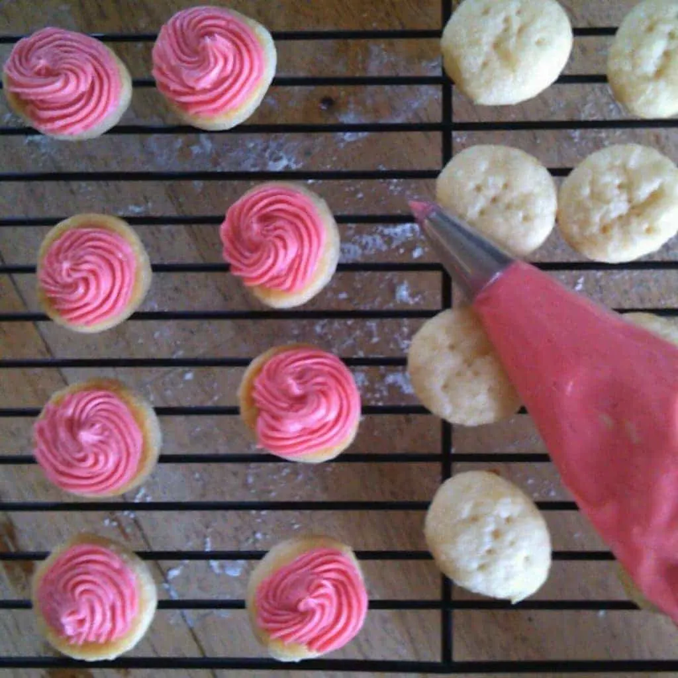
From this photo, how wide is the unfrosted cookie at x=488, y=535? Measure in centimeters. Probably around 4.1 centimeters.
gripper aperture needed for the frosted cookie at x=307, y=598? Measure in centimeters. About 3.9 centimeters across.
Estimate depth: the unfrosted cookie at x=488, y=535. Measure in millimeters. The camera is 401 millimeters from the unfrosted cookie at x=488, y=535.
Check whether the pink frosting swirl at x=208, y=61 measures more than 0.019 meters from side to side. yep
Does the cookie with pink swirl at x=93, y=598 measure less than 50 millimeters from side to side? yep
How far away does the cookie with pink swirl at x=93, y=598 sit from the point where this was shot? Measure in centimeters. It's 40.5 centimeters away.
